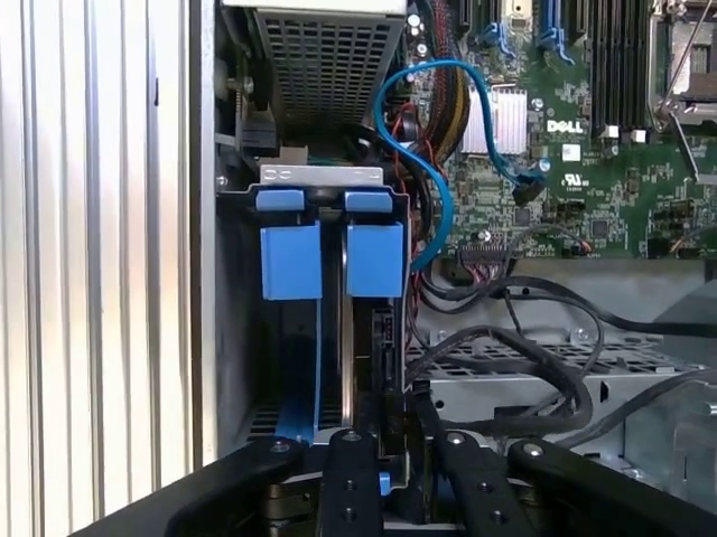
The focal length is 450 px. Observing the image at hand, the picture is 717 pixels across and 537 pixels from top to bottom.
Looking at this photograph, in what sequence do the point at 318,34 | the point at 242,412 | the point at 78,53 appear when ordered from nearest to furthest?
the point at 318,34 → the point at 242,412 → the point at 78,53

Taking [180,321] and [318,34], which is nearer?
[318,34]

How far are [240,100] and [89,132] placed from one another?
184mm

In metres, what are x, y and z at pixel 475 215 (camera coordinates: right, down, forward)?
(0.080, -0.040, 0.303)

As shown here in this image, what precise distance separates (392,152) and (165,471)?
0.26 meters

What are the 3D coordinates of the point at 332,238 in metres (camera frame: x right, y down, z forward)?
(-0.010, -0.014, 0.174)

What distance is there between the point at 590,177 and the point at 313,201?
23.6 cm

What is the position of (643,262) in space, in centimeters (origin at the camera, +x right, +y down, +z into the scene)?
(21.4, -0.9, 32.9)

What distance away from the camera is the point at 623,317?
329 millimetres

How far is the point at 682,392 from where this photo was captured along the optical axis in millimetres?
195

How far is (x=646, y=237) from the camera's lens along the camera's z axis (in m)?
0.32

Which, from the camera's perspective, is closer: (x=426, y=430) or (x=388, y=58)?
(x=426, y=430)

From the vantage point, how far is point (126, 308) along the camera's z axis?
29.8 cm

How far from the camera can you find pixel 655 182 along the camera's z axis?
31.7 cm

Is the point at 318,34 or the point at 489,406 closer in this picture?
the point at 318,34

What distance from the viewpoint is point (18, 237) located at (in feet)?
0.95

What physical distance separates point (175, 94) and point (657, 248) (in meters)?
0.35

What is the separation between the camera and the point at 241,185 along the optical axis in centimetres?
17.4

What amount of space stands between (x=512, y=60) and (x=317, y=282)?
23.7 cm

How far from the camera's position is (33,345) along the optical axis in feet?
0.96

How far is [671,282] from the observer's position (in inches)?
13.07

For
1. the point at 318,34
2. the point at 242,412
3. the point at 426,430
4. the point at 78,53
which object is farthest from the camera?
the point at 78,53

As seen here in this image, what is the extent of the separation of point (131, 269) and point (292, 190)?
0.19 meters
